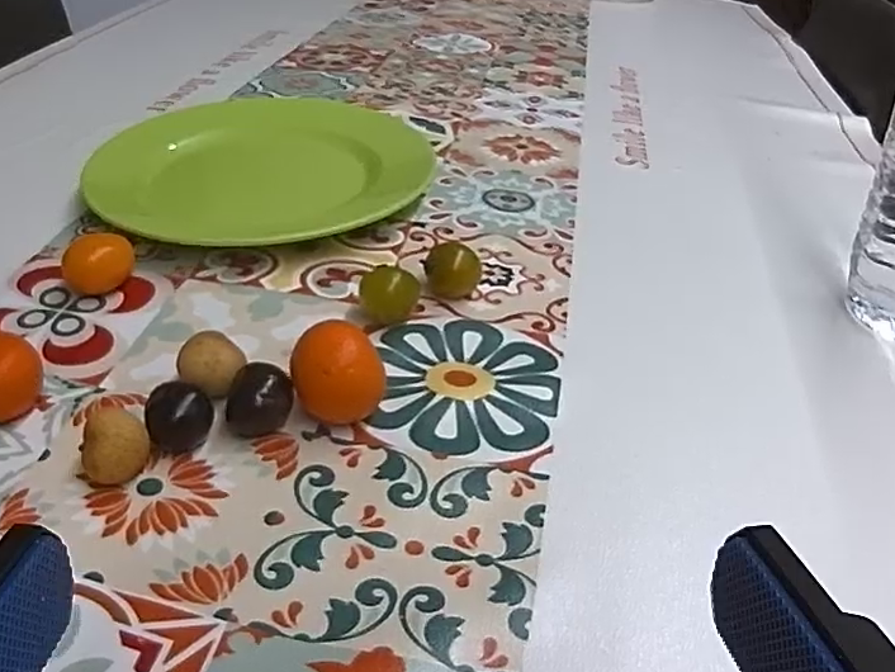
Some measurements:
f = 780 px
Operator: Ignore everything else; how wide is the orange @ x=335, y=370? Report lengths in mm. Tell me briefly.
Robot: Maybe 34mm.
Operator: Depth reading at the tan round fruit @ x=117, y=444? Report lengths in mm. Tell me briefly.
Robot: Approximately 265mm.
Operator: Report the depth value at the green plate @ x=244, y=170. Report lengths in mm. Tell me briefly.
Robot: It's roughly 499mm from the lens.
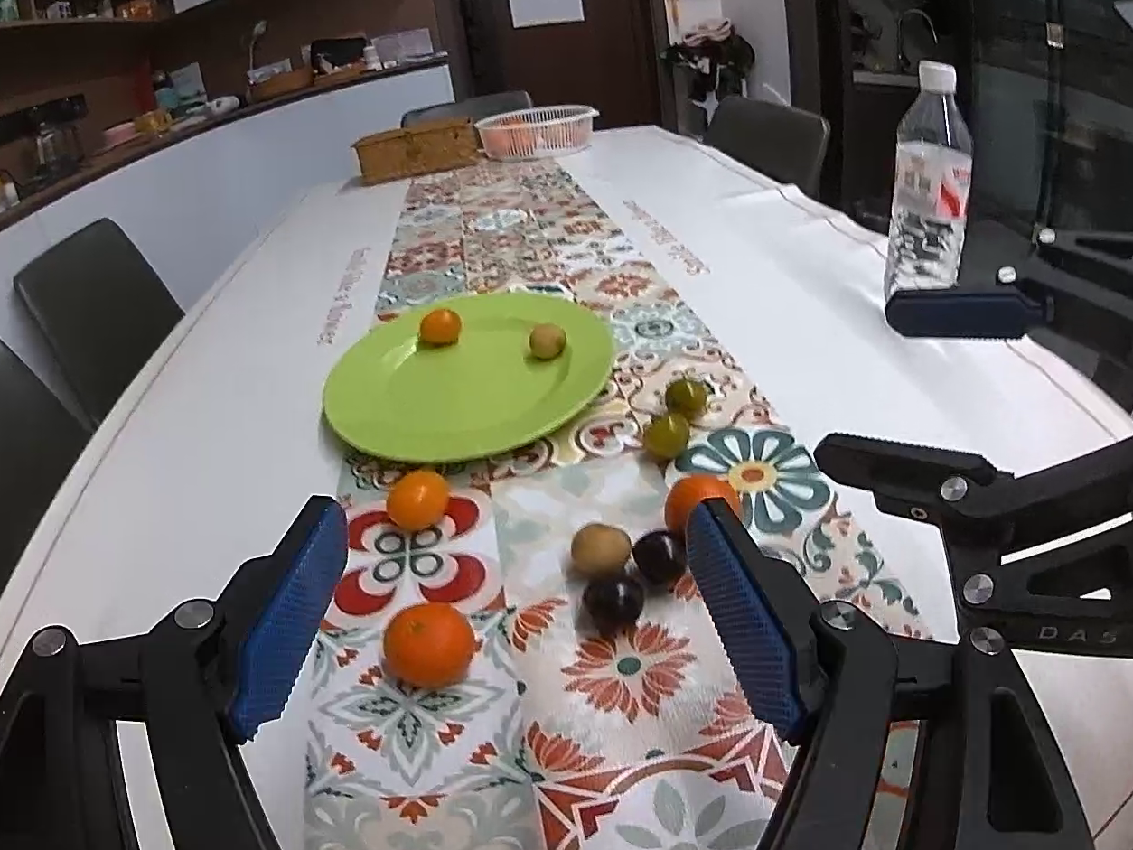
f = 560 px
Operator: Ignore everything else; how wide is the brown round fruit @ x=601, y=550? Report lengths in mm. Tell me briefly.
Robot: Maybe 28mm.
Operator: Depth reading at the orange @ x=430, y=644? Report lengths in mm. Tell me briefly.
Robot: Approximately 210mm.
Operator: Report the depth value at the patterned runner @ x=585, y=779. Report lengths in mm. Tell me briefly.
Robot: It's roughly 172mm from the lens.
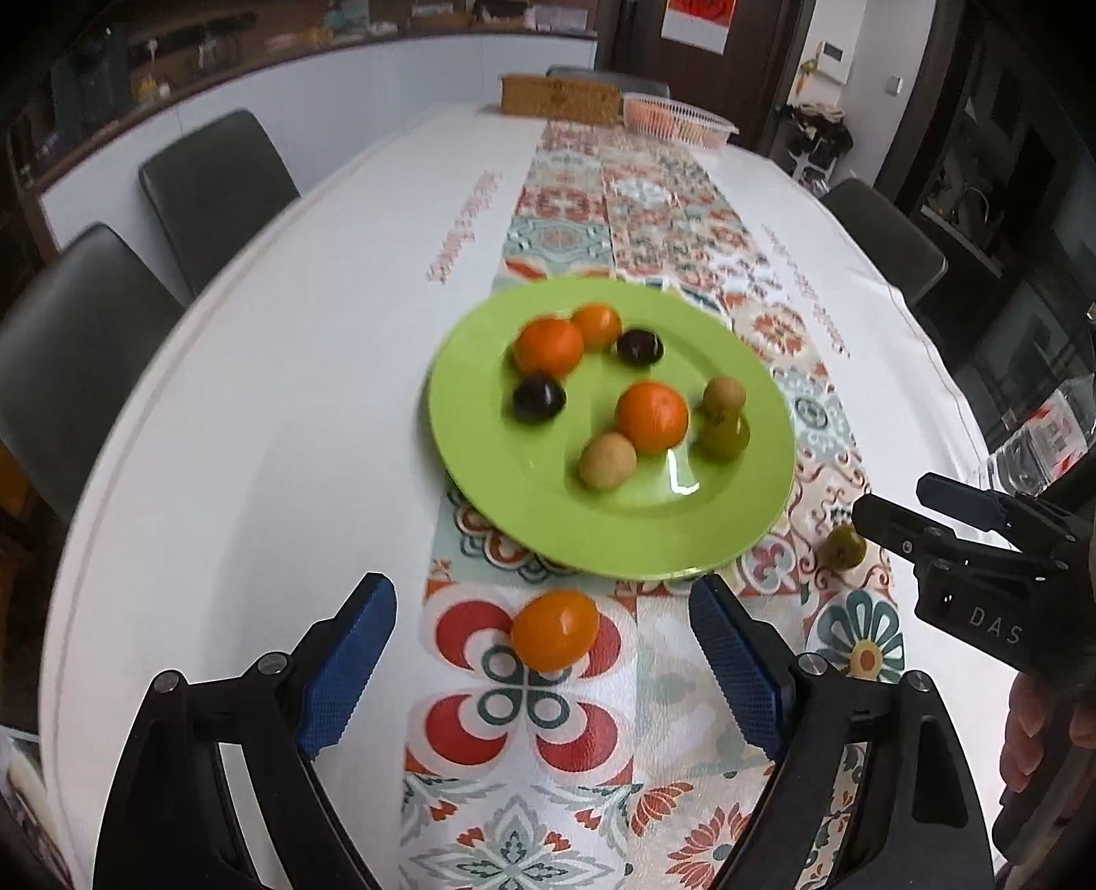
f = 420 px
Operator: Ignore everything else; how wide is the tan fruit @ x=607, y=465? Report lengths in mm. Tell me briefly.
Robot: Maybe 30mm.
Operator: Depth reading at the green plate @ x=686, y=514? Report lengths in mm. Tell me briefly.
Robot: Approximately 206mm.
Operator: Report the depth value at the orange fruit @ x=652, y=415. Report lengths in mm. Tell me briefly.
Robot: It's roughly 206mm from the lens.
